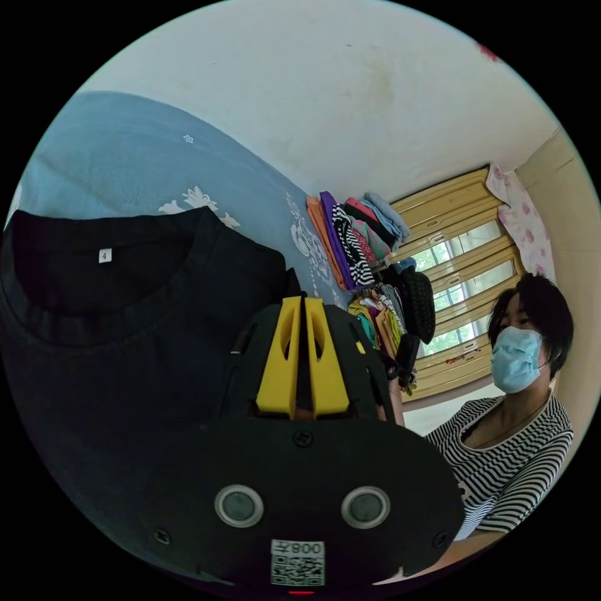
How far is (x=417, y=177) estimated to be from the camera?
1.26 meters

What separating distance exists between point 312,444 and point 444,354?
8.711 ft

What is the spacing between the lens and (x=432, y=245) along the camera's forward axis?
158.3 cm

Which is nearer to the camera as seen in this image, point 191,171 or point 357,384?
point 357,384

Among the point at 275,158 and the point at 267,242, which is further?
the point at 275,158

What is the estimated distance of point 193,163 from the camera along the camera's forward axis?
0.886 feet

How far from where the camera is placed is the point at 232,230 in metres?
0.28

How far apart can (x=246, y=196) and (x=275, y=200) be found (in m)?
0.20

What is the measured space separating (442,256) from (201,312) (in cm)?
232.6

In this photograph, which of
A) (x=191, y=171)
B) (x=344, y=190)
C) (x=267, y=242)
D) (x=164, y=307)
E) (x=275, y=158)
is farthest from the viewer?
(x=344, y=190)

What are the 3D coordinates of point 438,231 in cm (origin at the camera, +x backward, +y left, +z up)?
(-150.3, -151.0, 82.6)

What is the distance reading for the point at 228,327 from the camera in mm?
258

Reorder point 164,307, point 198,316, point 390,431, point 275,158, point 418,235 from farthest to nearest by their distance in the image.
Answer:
point 418,235 > point 275,158 > point 198,316 > point 164,307 > point 390,431

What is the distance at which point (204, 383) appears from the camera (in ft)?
0.62

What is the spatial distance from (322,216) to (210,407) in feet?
3.13

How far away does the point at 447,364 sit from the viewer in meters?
1.81

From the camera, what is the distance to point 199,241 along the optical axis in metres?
0.24

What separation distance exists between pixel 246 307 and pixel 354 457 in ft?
0.94

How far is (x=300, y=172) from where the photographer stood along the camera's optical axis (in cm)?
86.0

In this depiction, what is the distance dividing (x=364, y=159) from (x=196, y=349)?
1372 millimetres

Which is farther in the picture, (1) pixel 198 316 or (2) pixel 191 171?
(2) pixel 191 171

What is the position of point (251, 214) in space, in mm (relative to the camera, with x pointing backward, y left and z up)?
(-433, 140, 250)

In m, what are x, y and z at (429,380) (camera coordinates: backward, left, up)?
(-1.957, -1.778, -1.051)
